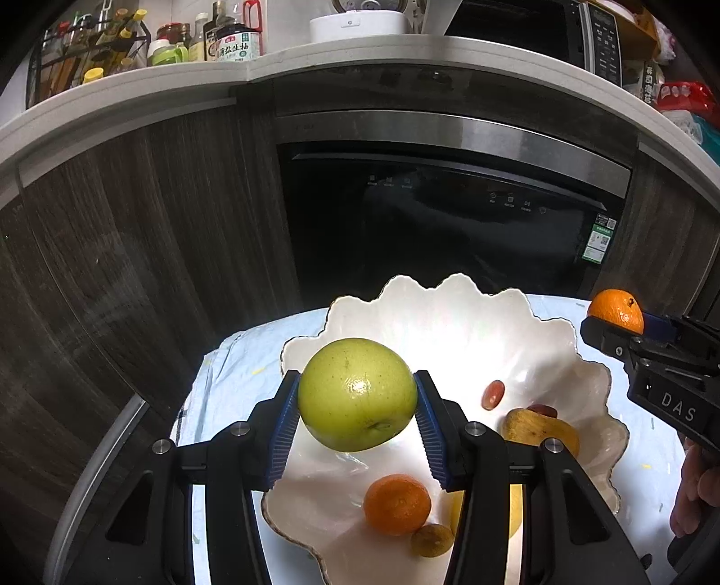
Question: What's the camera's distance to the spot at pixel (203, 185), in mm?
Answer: 336

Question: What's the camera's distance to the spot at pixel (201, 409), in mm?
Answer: 220

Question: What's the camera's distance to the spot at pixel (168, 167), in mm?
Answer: 266

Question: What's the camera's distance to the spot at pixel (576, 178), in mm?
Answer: 272

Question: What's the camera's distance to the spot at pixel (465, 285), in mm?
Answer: 257

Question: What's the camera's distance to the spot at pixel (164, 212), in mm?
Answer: 286

